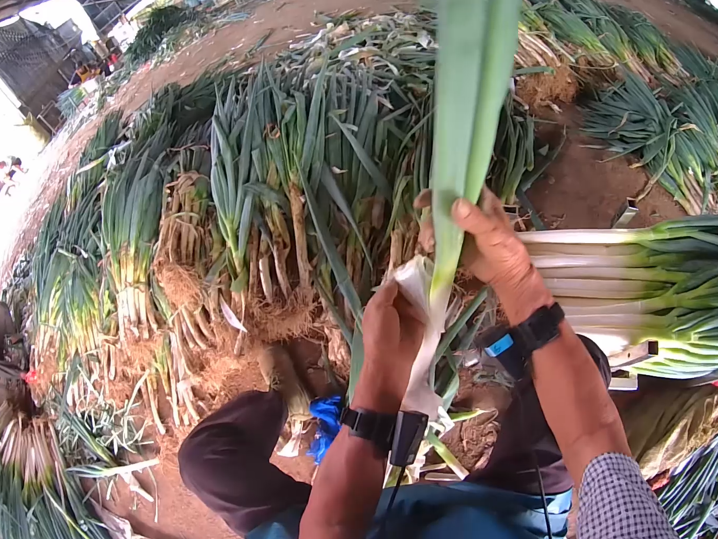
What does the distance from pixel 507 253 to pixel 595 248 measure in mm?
391

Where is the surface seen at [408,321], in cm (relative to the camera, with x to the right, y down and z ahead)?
(6.4, 6.8, 41.3)

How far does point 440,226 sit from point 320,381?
67.6cm

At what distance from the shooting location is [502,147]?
3.144 ft

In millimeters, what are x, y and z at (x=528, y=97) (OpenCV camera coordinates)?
(735, -777, 1138)

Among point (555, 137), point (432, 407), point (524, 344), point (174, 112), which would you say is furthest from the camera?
point (174, 112)

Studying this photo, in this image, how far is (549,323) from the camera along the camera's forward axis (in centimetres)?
30.4

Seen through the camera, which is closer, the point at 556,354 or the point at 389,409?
the point at 556,354

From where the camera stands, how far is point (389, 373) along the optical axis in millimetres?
380

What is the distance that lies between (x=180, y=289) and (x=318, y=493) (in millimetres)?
760

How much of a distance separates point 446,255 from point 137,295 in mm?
1056

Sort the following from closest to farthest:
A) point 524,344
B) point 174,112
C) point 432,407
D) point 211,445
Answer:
point 524,344, point 211,445, point 432,407, point 174,112

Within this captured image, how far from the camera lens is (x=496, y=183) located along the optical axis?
3.117 feet

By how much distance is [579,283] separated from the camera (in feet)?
1.684

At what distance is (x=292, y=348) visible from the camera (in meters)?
0.908

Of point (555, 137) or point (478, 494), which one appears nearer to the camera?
point (478, 494)

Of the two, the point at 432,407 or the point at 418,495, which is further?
the point at 432,407

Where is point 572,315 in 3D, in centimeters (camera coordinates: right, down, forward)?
(37.6, 7.7, 47.4)

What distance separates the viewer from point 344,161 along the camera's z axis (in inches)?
35.10

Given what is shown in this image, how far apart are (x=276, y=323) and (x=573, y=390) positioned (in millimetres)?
699

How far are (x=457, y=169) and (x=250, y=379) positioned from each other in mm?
870

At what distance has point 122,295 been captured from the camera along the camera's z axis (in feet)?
2.974

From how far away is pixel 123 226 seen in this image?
918 mm
